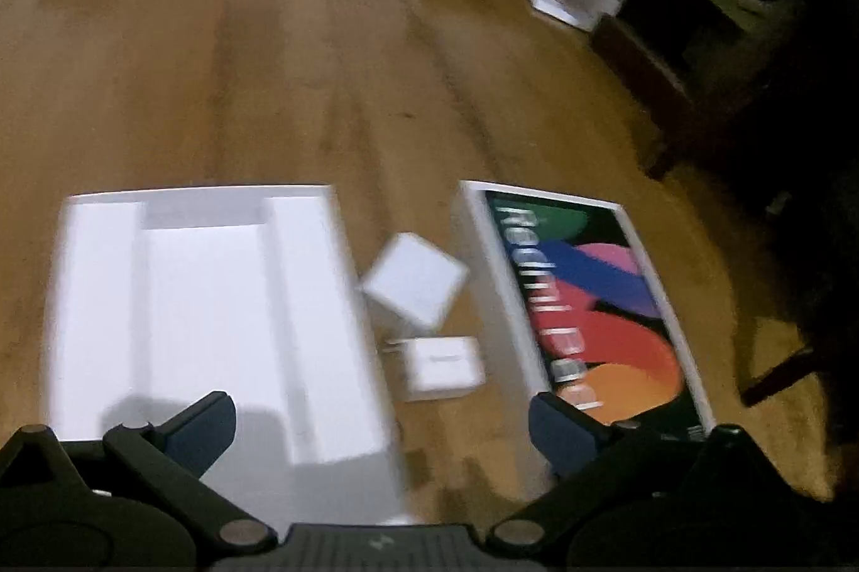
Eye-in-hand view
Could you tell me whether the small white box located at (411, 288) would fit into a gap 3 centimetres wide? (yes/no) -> No
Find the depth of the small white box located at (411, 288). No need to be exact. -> Around 30 centimetres
